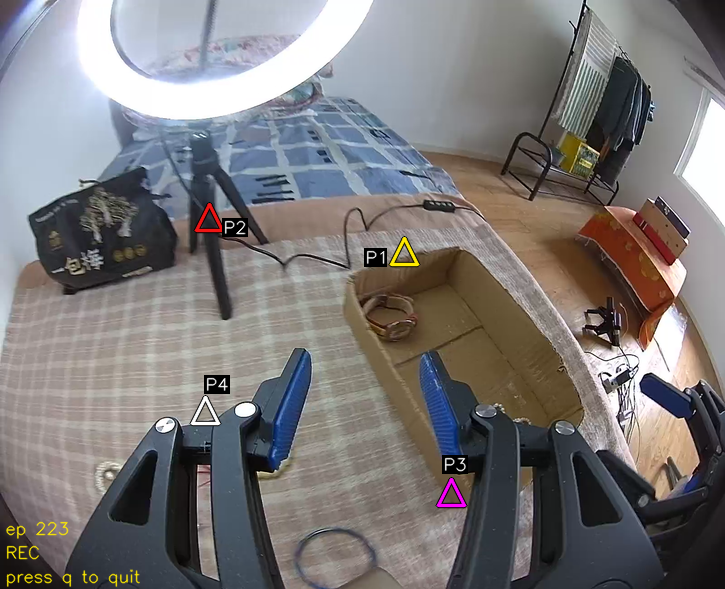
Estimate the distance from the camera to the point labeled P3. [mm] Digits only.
189

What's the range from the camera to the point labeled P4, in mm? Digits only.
218

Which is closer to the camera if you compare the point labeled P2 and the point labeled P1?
point labeled P2

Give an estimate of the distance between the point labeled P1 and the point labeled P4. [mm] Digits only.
332

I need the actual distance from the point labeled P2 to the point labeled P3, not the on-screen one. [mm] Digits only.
348

